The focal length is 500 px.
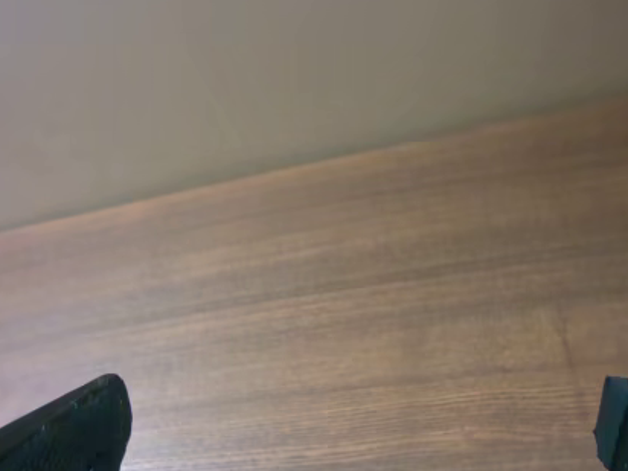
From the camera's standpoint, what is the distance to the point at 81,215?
0.711 metres

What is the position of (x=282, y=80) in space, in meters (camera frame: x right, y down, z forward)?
(-0.035, -0.181, 0.577)

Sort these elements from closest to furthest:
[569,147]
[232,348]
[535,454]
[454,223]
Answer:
[535,454], [232,348], [454,223], [569,147]

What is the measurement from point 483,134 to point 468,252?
7.85 inches

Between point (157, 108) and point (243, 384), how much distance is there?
1.229ft

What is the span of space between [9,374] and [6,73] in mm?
345

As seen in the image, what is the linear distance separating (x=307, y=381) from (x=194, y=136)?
1.245ft

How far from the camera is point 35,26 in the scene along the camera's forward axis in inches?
22.40

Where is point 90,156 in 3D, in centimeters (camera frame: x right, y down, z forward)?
(-28.5, -10.3, 67.1)

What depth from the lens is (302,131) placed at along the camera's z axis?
2.028 feet

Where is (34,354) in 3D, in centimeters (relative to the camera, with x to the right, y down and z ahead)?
(-26.5, 11.3, 50.8)

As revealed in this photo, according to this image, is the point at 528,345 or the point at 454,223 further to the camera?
the point at 454,223

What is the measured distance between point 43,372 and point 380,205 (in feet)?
1.155

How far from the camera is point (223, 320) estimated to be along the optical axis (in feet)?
1.494

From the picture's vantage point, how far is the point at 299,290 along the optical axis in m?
0.454

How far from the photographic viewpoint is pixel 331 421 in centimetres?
34.2

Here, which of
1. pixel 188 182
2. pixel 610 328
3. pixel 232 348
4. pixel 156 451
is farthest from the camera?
pixel 188 182

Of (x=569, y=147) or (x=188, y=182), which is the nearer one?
(x=569, y=147)

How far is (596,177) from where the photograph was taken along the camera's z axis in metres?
0.439

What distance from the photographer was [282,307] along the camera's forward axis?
1.458 feet

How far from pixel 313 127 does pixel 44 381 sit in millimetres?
382

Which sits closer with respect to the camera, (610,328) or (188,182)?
(610,328)

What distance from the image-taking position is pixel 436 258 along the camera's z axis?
428mm
